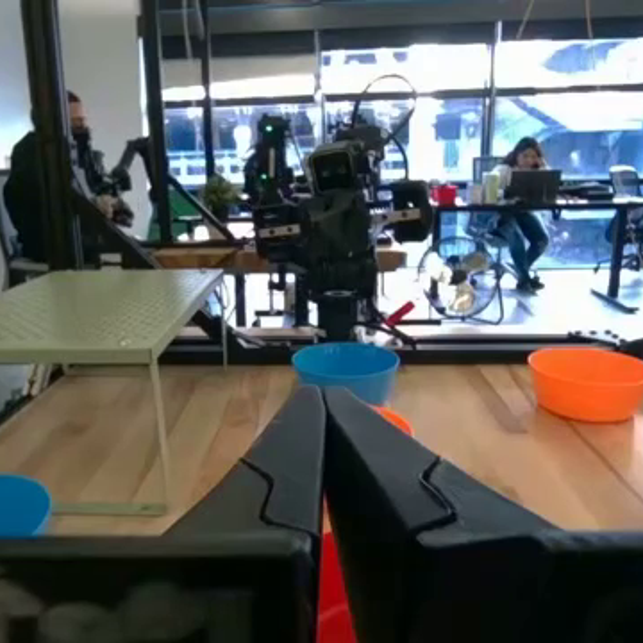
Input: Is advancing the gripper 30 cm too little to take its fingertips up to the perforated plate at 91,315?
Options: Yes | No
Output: Yes
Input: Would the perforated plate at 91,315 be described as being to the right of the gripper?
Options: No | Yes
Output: No
